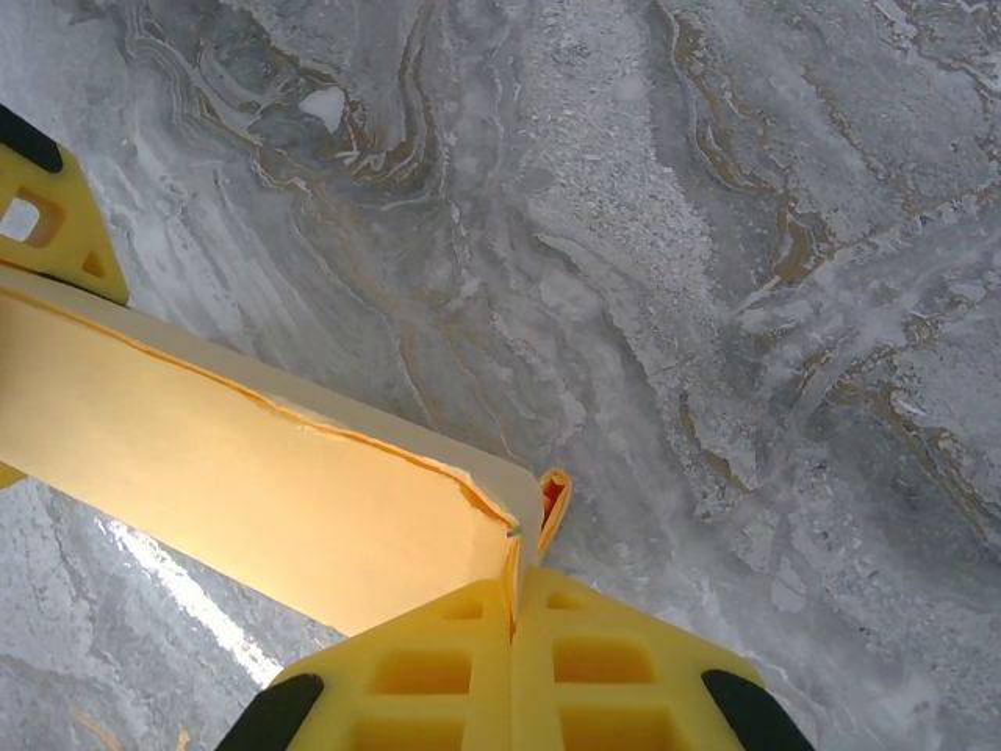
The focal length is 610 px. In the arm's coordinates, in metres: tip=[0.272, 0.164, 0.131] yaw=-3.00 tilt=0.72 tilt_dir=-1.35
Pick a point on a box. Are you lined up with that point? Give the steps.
Box: at (235, 468)
Where the gripper would land if lowered straight down: (533, 576)
Offset right in the picture ~ -0.050 m
Offset up in the picture ~ 0.023 m
Picture right, in the arm's axes = (cos(yaw), sin(yaw)) = (cos(-3.00), sin(-3.00)) = (-0.990, -0.141)
Picture up, in the arm's axes = (-sin(yaw), cos(yaw)) = (0.141, -0.990)
Move = offset right * picture right + offset up * picture up = -0.050 * (-0.990, -0.141) + 0.023 * (0.141, -0.990) = (0.053, -0.016) m
Goal = tip + move = (0.272, 0.164) + (0.053, -0.016) = (0.325, 0.148) m
Distance to move = sqrt(0.053**2 + (-0.016)**2) = 0.055 m
Lined up (within 0.02 m)? 0.055 >= 0.02, so no
